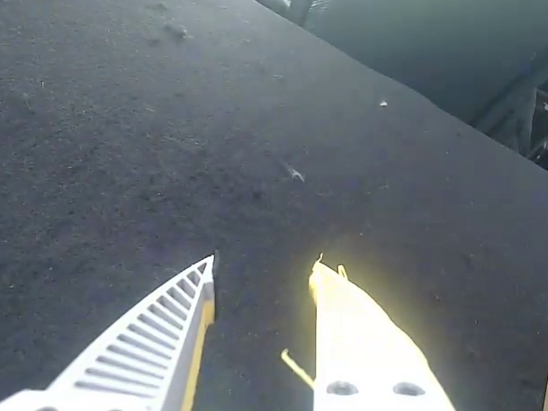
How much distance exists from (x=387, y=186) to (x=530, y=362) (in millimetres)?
140

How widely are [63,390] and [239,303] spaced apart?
141 mm

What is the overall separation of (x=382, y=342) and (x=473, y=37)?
2.463 feet

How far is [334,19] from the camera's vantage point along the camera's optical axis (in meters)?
0.76

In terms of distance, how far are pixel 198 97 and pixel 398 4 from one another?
0.55 m

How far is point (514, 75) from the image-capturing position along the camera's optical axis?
73.3cm

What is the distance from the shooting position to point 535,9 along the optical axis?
0.64 meters

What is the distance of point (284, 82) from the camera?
0.36 meters

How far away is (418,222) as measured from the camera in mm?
295

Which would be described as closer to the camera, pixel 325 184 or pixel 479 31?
pixel 325 184

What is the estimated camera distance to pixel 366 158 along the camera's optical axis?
12.79 inches

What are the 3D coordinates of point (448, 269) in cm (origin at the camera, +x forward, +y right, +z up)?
(27.3, 11.4, -4.2)

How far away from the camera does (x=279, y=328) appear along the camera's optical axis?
0.690 ft

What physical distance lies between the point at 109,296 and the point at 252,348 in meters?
0.07

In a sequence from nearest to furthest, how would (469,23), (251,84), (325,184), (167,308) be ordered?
(167,308) < (325,184) < (251,84) < (469,23)

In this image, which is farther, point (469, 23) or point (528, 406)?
point (469, 23)

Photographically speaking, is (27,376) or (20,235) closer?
(27,376)

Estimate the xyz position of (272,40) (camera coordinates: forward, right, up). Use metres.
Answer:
(0.405, -0.002, 0.165)

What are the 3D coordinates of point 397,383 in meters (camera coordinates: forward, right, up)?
(0.084, 0.025, -0.036)

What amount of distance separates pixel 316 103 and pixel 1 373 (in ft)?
0.94

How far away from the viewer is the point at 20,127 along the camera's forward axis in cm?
24.3

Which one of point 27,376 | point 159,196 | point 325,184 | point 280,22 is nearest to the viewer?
point 27,376

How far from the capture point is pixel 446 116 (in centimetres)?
40.5
